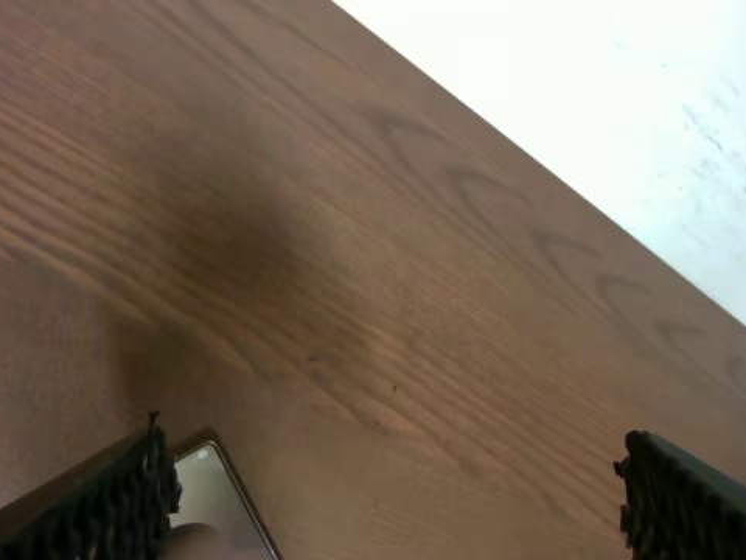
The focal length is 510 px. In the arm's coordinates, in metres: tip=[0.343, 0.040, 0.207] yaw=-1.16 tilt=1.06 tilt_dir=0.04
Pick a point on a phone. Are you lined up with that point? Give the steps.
Phone: pixel (216, 523)
Going straight down, the gripper lands at: (175, 514)
Offset right in the image ≈ 0.019 m
Offset up in the image ≈ -0.003 m
Image right, in the arm's axes = (cos(yaw), sin(yaw)) = (cos(-1.16), sin(-1.16)) = (0.399, -0.917)
Image up, in the arm's axes = (-sin(yaw), cos(yaw)) = (0.917, 0.399)
Move = offset right × image right + offset up × image up = 0.019 × (0.399, -0.917) + (-0.003) × (0.917, 0.399) = (0.005, -0.019) m
Target = tip + move = (0.343, 0.040) + (0.005, -0.019) = (0.348, 0.021) m
Distance to move = √(0.005² + (-0.019)²) = 0.01965 m
Lined up (within 0.02 m)? 0.01965 < 0.02, so yes
